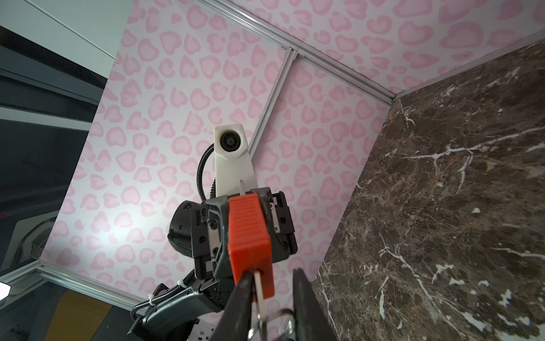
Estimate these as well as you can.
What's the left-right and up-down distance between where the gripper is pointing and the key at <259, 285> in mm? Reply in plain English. 5 mm left and 2 mm down to line up with the key at <259, 285>.
